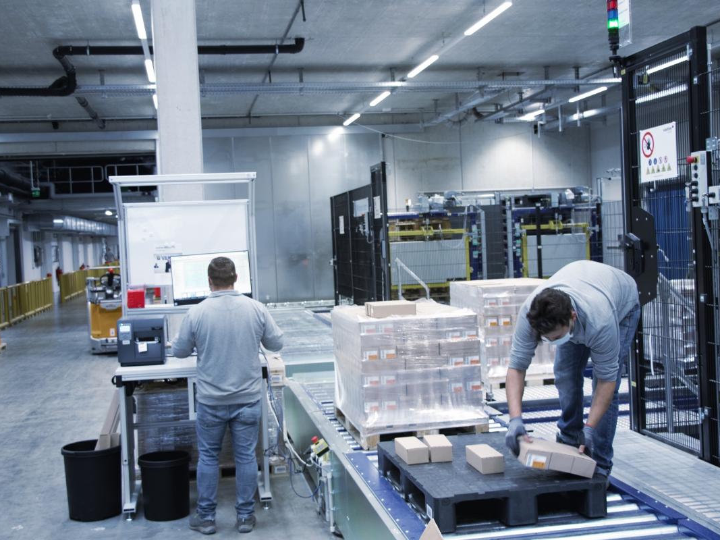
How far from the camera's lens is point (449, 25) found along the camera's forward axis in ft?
41.9

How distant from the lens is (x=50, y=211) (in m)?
28.7

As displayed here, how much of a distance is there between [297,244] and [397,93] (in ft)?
16.2

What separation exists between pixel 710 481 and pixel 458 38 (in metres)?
9.78

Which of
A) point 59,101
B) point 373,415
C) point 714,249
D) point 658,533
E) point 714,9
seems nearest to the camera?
point 658,533

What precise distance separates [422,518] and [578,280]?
56.7 inches

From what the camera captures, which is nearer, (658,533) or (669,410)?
(658,533)

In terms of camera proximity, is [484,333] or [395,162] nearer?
[484,333]

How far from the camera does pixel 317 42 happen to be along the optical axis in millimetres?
13418

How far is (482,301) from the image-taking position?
23.5ft

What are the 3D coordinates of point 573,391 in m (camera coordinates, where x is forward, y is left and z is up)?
(4.13, -1.19, -0.68)

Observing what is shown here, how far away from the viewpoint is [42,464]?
7.04 m

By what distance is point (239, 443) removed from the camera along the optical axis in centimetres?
514

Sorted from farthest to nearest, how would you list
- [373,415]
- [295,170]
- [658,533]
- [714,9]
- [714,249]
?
[295,170] → [714,9] → [373,415] → [714,249] → [658,533]

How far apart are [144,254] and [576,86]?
12.3 meters

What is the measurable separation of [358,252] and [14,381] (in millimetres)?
6334

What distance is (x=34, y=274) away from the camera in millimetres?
32153

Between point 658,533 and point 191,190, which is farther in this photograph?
point 191,190

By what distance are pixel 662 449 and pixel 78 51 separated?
11522mm

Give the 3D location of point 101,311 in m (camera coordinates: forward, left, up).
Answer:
(13.72, 4.74, -0.76)

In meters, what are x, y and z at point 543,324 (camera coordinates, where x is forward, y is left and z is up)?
(3.38, -0.84, -0.25)

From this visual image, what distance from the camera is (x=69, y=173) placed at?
25753 millimetres

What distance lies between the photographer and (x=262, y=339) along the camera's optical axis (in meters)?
5.14
